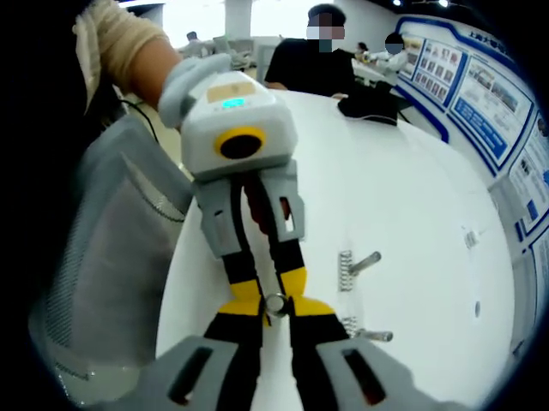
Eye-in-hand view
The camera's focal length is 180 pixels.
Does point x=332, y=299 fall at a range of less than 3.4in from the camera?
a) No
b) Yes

a

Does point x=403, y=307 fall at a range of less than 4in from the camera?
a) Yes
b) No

b

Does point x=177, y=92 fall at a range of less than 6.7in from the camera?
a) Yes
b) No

a

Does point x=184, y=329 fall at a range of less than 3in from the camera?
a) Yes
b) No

b

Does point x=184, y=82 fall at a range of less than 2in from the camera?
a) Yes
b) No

b

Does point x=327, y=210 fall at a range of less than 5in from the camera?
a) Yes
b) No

b

